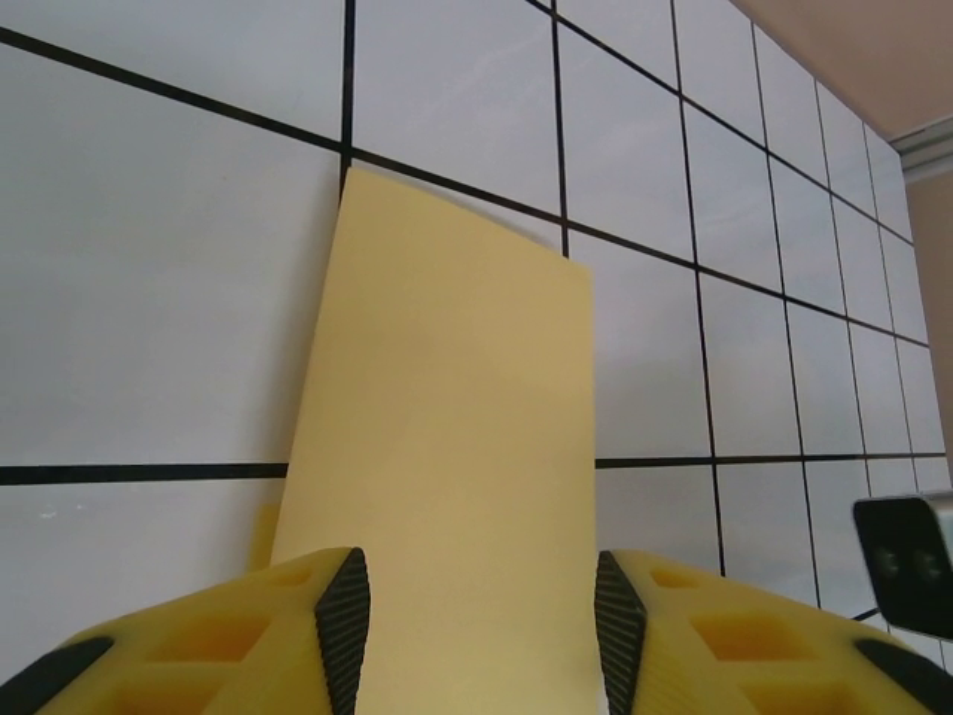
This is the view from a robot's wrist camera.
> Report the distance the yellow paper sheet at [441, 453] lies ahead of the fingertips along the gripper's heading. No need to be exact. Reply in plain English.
The approach-axis offset between the TCP and the yellow paper sheet at [441, 453] is 9 cm.
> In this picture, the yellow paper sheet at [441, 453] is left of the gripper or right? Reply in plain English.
Relative to the gripper, the yellow paper sheet at [441, 453] is on the left.
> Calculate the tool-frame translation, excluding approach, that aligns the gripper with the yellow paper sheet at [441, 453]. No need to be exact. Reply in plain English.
Aligning the claw with the yellow paper sheet at [441, 453] in the gripper frame takes 1 cm to the left and 4 cm down.
